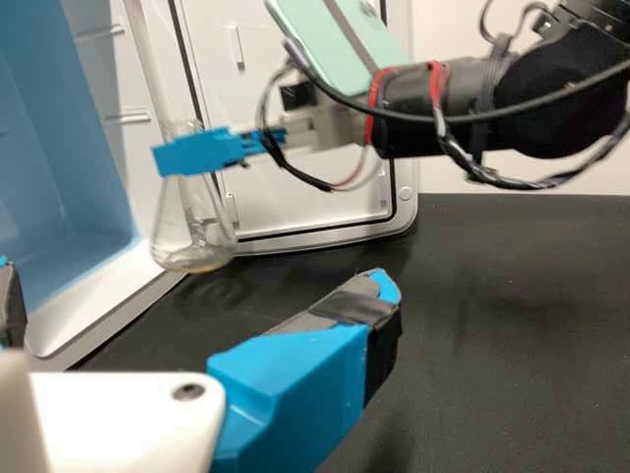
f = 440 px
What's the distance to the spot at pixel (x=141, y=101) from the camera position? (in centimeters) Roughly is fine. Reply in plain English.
48 cm from the camera.
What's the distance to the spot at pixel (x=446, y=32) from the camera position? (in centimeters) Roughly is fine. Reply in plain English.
The depth is 58 cm.
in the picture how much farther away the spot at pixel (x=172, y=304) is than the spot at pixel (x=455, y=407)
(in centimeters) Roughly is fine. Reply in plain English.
My estimate is 18 cm.
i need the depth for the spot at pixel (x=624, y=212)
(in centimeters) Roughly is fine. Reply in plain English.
It's 53 cm away.
